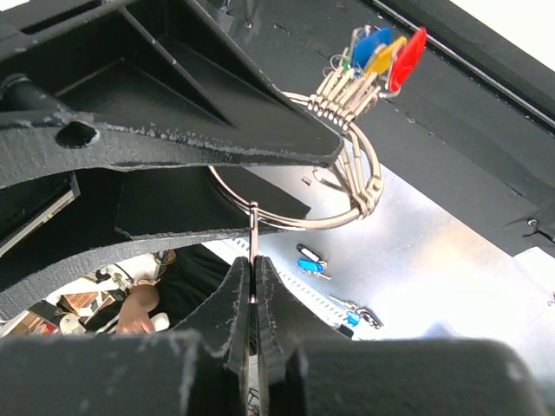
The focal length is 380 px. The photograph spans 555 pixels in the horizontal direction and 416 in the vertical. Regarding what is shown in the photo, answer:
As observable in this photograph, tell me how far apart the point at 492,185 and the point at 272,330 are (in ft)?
1.25

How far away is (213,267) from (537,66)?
80.4cm

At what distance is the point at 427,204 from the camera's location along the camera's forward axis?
17.29 inches

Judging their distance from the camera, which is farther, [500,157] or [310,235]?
[310,235]

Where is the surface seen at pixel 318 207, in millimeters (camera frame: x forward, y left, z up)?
(529, -57, 1)

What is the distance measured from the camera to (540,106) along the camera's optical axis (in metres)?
0.32

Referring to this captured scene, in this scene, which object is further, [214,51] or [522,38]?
[522,38]

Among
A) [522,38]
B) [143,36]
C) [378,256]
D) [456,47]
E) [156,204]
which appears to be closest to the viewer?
[143,36]

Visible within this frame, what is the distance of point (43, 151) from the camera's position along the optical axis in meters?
0.09

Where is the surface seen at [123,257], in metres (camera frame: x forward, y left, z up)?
(0.144, 0.061, -0.020)

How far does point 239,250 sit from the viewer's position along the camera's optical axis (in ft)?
2.33

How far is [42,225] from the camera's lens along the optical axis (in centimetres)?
13.5

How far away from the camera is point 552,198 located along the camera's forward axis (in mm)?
362

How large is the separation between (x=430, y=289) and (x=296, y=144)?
48.2 cm

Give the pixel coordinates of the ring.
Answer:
[297, 226]

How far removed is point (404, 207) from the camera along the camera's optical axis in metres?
0.46

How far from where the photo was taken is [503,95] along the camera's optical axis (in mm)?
325

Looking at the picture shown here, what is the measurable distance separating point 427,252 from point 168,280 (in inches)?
28.56
